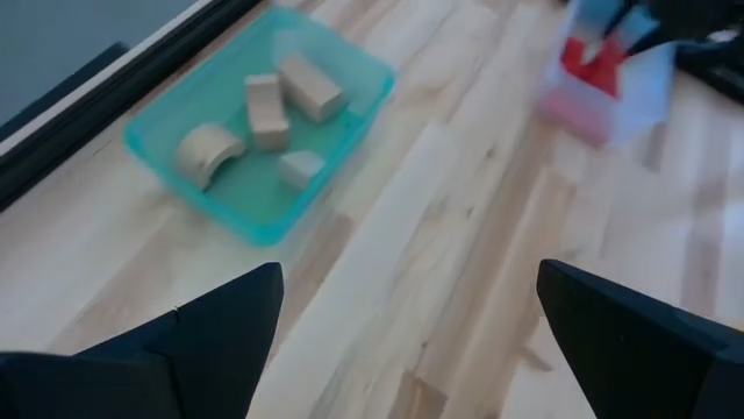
**Question:** Report the distance the teal bin at (260, 210) lies ahead of the fingertips along the gripper's heading.
A) 9.5 cm
B) 20.7 cm
C) 4.4 cm
D) 2.0 cm
**Answer:** B

**Question:** lateral delta fingertips to the teal bin at (260, 210)
A) right by 10.9 cm
B) left by 10.9 cm
**Answer:** B

